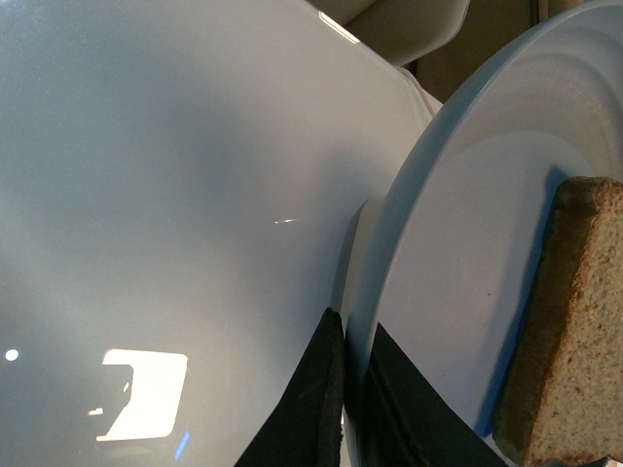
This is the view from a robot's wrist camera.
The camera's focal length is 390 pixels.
Input: What is the depth value of the spot at pixel 579,41?
[a] 122 mm [b] 61 mm
Output: [a]
Input: Estimate the distance between the camera and the spot at pixel 536,244.
[a] 33 mm [b] 149 mm [c] 70 mm
Output: [b]
Input: Give me the range from the camera to the spot at pixel 46,421.
[a] 91 mm [b] 165 mm [c] 546 mm [d] 300 mm
Output: [d]
Input: Is it the case that the spot at pixel 565,351 is closer to the camera than the spot at pixel 206,21?
[a] Yes [b] No
Output: [a]
